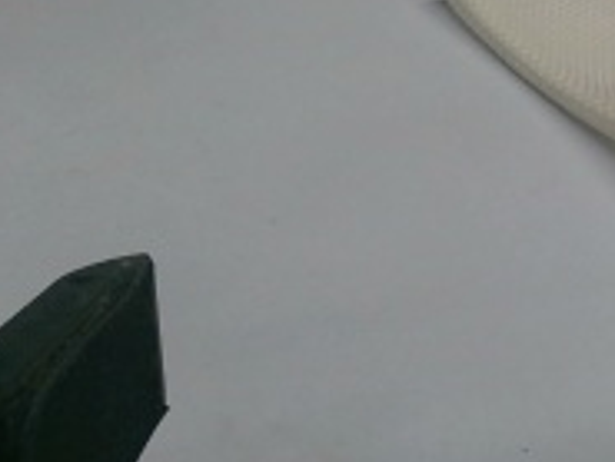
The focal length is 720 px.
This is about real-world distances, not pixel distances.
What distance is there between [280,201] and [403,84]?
0.09 m

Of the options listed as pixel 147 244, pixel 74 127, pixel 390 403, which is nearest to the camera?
pixel 390 403

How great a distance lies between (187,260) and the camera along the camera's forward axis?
0.771 feet

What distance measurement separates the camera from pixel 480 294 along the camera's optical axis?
0.715ft

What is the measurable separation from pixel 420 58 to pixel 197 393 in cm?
18.7

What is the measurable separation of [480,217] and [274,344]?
0.278 ft

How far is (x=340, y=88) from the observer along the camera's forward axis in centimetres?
30.2

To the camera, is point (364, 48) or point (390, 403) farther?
point (364, 48)

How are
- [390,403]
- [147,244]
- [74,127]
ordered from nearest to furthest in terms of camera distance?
[390,403], [147,244], [74,127]

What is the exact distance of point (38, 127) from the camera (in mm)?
294

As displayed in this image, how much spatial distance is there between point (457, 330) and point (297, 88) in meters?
0.14

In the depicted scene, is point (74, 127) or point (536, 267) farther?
point (74, 127)

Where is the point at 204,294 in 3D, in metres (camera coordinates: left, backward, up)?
(0.031, -0.224, -0.019)

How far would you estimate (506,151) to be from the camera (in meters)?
0.27

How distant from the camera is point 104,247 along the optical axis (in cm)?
24.2

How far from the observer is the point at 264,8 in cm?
35.8

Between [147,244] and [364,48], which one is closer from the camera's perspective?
[147,244]

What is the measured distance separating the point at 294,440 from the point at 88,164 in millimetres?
142

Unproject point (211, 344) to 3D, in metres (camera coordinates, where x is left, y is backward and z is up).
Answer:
(0.027, -0.210, -0.033)

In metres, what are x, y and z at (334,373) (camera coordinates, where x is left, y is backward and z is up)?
(-0.008, -0.199, -0.040)

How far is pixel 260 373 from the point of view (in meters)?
0.20

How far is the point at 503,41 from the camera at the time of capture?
1.026ft

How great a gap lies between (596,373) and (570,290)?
0.03 metres
